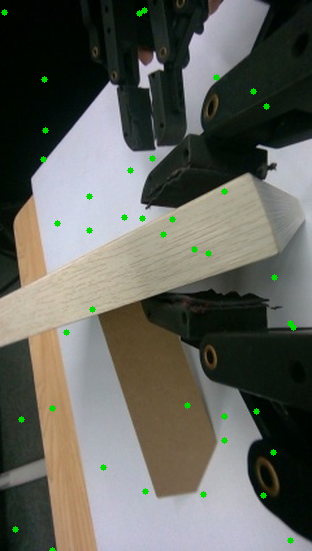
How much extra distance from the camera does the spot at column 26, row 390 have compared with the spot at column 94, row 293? 134.1 cm.
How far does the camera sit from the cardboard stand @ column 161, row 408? Estimated at 23.1 cm.
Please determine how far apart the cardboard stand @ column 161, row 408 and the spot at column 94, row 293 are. Roughly 17.0 cm in a straight line.
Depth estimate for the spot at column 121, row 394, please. 30.6 cm, roughly.
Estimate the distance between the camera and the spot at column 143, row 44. 18.8 cm from the camera.
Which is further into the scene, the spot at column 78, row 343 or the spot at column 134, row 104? The more distant is the spot at column 78, row 343.
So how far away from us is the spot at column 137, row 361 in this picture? The depth is 22.5 cm.
